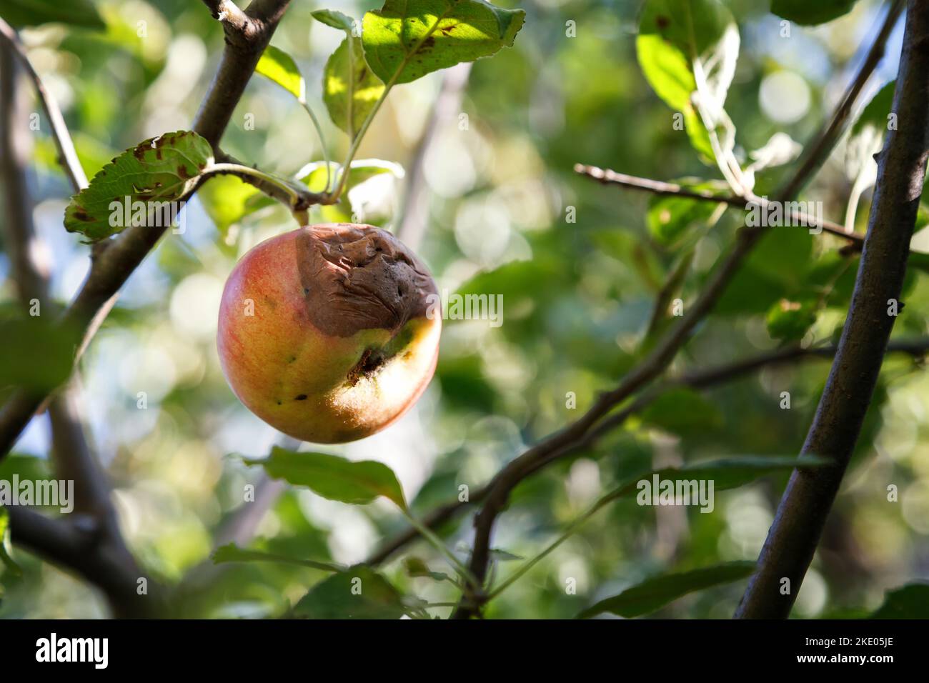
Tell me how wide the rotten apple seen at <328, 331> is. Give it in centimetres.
7.2 centimetres
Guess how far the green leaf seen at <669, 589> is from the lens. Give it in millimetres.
395 millimetres
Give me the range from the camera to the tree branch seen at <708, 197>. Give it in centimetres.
46.0 centimetres
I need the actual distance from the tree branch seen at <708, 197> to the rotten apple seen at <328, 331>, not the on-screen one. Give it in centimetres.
16.4 centimetres
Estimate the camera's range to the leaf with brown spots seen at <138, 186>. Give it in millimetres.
376 millimetres
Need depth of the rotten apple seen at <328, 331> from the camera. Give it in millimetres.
380 millimetres
